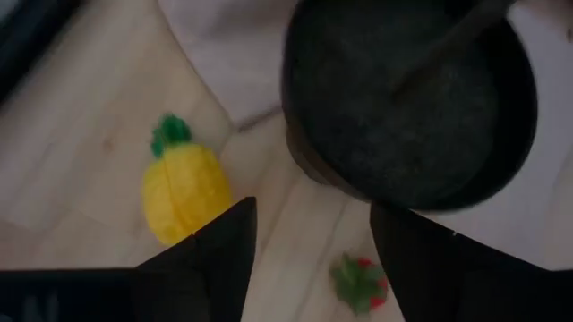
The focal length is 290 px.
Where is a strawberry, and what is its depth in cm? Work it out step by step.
Pixel: (359, 282)
Edges: (337, 259), (382, 304)
Size in the image = sqrt((382 - 337)^2 + (304 - 259)^2) = 64 px
Real size: about 3.9 cm
Distance from the camera = focal length * real size / size in the image = 290 * 3.9 / 64 = 17.7 cm
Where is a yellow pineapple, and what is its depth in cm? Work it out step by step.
Pixel: (183, 187)
Edges: (142, 199), (212, 151)
Size in the image = sqrt((212 - 142)^2 + (199 - 151)^2) = 85 px
Real size: about 4.4 cm
Distance from the camera = focal length * real size / size in the image = 290 * 4.4 / 85 = 15.0 cm
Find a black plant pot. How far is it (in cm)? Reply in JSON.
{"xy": [412, 98], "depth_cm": 13.2}
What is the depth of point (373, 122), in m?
0.126
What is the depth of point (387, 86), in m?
0.131
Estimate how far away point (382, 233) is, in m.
0.095
